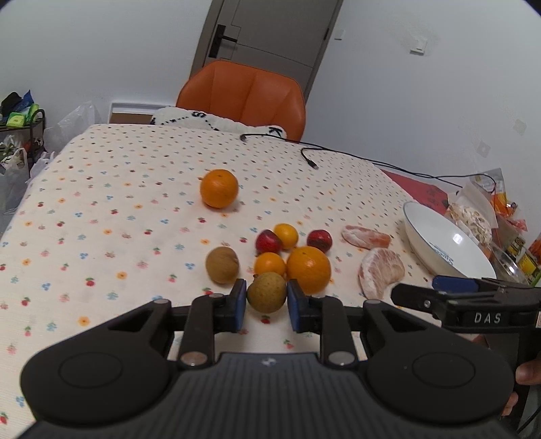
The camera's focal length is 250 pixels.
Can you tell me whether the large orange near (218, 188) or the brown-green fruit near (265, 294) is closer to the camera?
brown-green fruit
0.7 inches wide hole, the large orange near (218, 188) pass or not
no
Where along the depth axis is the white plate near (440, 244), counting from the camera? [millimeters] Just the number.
371
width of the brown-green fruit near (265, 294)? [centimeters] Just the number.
2.3
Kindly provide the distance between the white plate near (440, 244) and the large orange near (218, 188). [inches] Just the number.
15.0
